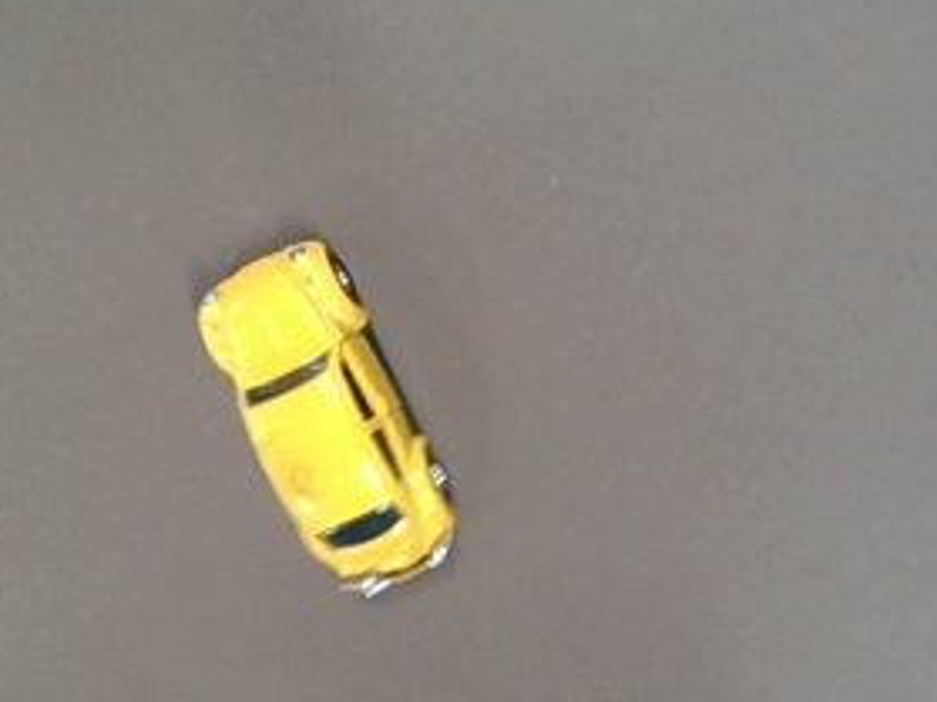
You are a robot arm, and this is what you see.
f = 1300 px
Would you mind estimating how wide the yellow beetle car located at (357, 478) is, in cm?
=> 4.8cm
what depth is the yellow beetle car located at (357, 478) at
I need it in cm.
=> 38.8cm
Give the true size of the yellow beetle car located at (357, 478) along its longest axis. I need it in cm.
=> 10.8cm
